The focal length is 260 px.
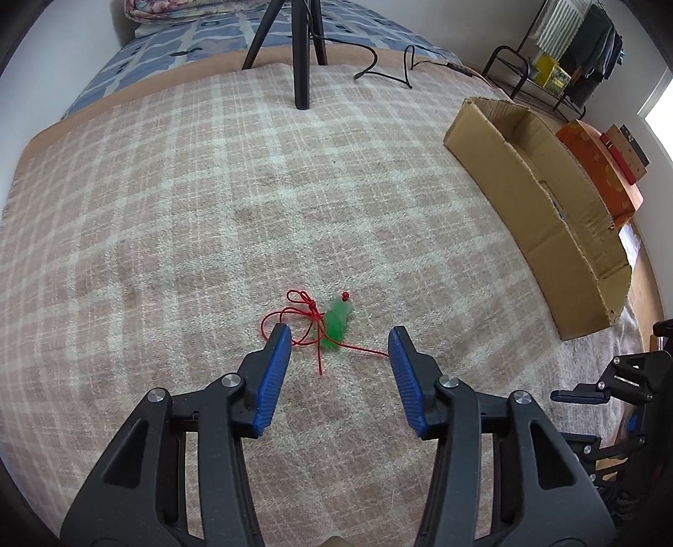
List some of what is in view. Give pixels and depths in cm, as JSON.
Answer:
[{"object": "cardboard box", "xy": [525, 177], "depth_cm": 16.7}]

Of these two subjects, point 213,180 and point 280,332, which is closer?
point 280,332

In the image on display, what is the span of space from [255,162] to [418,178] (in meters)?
0.14

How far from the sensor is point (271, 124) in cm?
21.6

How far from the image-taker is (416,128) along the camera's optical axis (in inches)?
9.91

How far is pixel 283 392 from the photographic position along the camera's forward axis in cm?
13.1

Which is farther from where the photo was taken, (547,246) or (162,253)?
(547,246)

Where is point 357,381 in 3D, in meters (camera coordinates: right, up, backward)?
(0.012, -0.066, -0.139)

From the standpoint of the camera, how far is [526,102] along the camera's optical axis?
1390mm

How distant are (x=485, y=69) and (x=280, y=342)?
2.15 metres

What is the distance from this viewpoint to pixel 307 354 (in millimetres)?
142

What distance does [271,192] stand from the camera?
0.598ft

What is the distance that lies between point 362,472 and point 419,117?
0.35m

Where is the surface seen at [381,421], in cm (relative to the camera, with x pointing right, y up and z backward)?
(2.6, -9.1, -13.0)

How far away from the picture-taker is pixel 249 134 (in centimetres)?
20.7

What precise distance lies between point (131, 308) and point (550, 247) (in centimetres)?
32.3

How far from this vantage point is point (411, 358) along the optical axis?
9.0 cm

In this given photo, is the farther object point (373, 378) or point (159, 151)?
point (159, 151)
